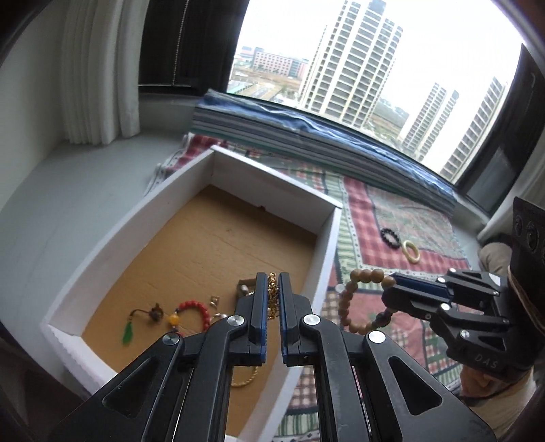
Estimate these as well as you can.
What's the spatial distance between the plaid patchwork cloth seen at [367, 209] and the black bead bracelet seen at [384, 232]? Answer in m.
Around 0.093 m

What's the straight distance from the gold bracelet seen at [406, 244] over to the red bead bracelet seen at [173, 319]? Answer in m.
Around 0.634 m

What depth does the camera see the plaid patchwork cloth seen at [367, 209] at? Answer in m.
Around 0.609 m

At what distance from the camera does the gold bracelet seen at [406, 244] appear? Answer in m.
Around 0.550 m

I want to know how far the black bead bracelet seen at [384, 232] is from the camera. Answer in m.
Around 0.560 m

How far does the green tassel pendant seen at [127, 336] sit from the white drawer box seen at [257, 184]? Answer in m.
Around 0.388 m

